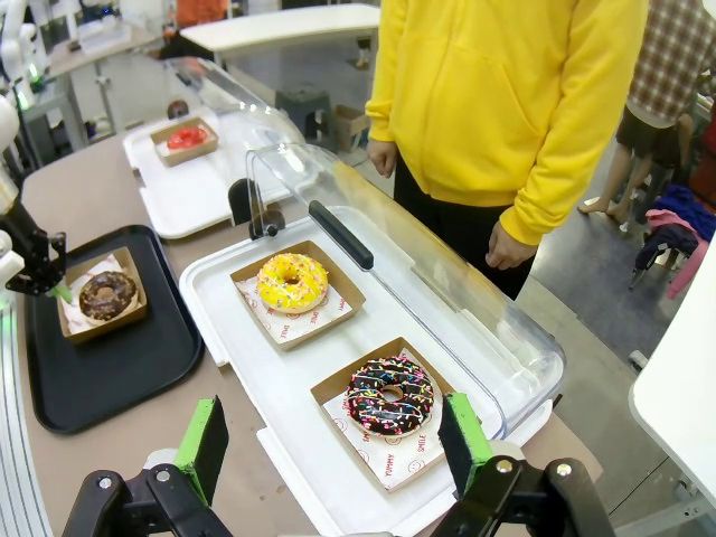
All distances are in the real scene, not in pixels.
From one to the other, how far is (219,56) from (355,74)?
1.79 m

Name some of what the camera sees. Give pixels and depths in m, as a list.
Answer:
- red donut [187,137]: 0.804 m

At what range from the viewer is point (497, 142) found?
0.52 m

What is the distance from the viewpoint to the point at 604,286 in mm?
1702

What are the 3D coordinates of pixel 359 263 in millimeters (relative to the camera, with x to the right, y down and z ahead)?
(1, -11, 336)

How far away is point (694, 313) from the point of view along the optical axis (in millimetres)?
556

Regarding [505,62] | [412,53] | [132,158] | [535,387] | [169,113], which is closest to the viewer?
[535,387]

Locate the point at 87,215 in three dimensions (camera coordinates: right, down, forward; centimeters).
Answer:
(-53.4, -12.1, 66.9)

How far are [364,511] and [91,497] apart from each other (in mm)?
350

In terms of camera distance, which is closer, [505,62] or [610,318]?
[505,62]

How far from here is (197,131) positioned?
0.82m

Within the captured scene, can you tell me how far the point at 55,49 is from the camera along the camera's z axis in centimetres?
182.8

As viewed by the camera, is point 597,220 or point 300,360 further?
point 597,220

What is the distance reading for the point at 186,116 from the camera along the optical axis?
891mm

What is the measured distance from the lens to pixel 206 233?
2.097 feet

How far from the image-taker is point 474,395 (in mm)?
451

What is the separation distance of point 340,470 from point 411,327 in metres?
0.21

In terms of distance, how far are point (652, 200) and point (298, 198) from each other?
221.4cm
